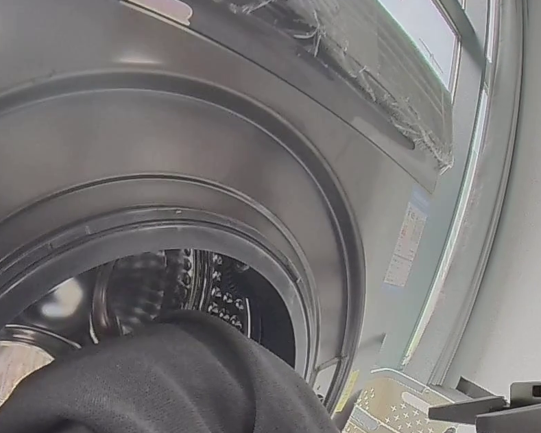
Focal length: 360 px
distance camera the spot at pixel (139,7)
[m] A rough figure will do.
0.15m
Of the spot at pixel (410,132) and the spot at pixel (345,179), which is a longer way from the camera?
The spot at pixel (410,132)
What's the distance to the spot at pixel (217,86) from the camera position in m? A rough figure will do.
0.19m
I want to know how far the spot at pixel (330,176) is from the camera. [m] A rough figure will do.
0.27m
